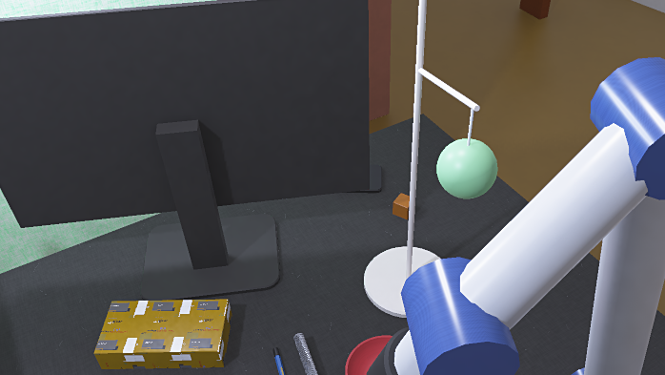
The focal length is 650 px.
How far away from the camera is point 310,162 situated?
96.5cm

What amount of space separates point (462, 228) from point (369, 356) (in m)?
0.308

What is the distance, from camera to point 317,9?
80.7cm

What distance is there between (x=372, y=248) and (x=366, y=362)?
8.85 inches

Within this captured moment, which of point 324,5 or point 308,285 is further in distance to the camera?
point 308,285

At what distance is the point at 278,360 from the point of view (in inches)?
35.97

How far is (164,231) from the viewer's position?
111.7 centimetres

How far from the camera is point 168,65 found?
0.834m

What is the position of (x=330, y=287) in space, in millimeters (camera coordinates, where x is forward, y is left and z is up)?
(1019, 4, -158)

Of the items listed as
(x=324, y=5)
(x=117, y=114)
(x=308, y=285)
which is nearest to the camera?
(x=324, y=5)

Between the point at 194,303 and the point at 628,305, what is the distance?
2.012 ft

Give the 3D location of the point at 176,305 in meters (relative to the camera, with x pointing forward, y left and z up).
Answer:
(0.954, 0.229, -0.174)

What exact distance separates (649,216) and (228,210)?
80.4cm

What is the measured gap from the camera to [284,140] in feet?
3.060

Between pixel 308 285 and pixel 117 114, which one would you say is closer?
pixel 117 114

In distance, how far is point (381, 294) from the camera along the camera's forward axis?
3.234ft

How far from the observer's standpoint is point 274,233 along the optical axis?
1.101 metres
